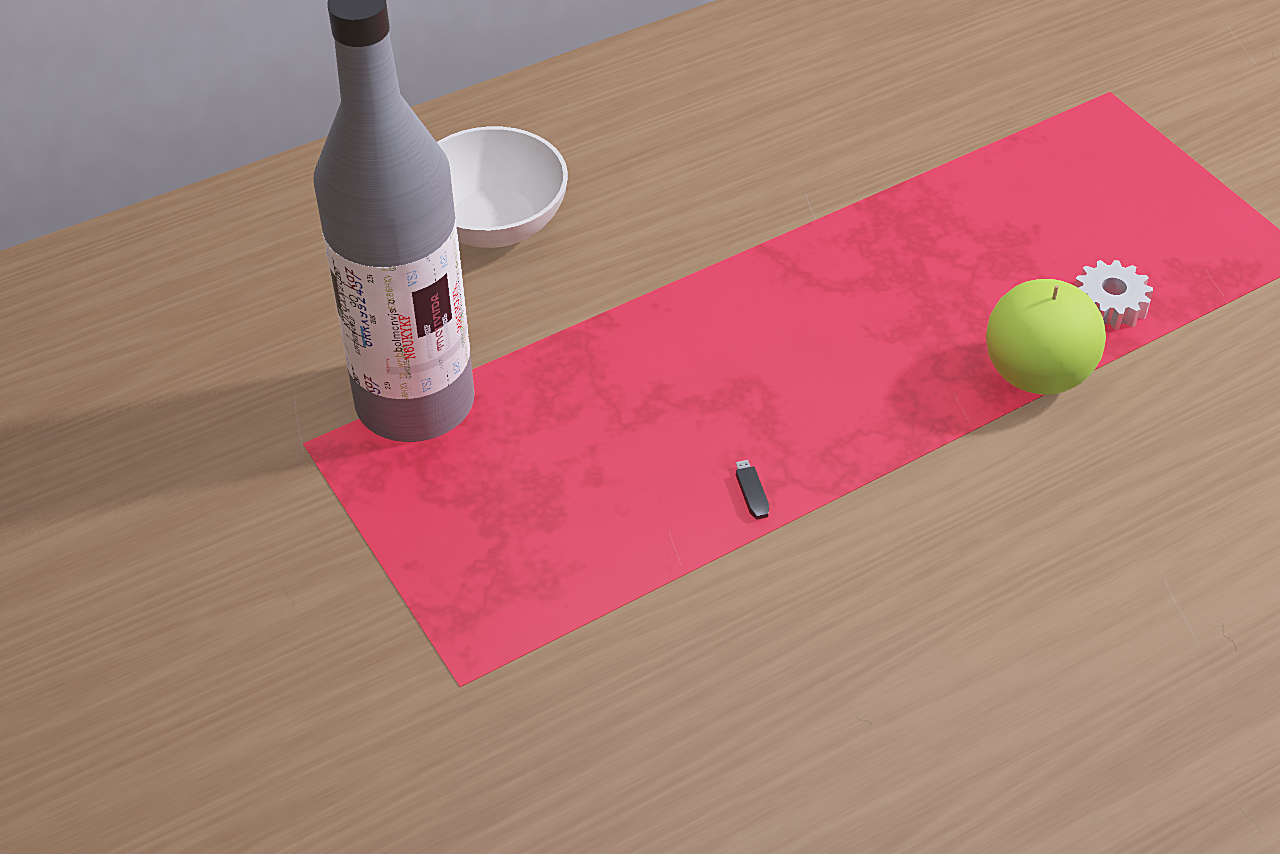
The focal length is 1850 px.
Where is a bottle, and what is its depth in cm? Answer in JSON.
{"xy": [391, 242], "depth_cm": 102.2}
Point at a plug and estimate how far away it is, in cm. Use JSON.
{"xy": [752, 490], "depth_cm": 111.3}
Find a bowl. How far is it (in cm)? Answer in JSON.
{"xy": [503, 184], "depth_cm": 129.6}
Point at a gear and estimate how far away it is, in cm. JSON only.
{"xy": [1116, 292], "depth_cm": 122.6}
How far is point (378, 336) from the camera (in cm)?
107.8
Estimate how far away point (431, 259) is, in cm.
104.5
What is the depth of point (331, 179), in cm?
100.8
